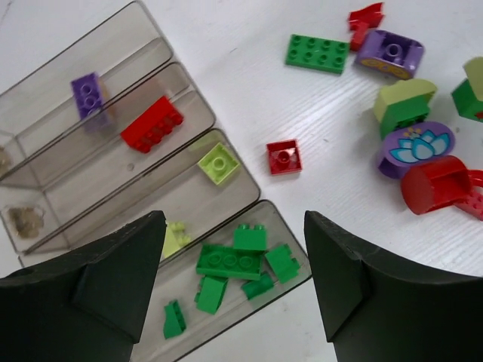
From the camera's view, to reach the yellow-green lego seen at (401, 90), which way must the green lego seen at (312, 53) travel horizontally?
(A) right
(B) left
Answer:
(A)
Is the green lego seen at (312, 53) too wide to fit between the fingers when they open to 5cm?
(A) Yes
(B) No
Answer:
(B)
